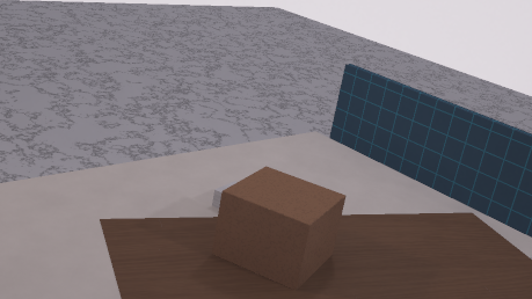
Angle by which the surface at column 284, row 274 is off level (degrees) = 90
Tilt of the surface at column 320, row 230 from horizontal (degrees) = 90
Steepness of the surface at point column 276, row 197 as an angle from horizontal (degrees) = 0
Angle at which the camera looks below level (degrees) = 21
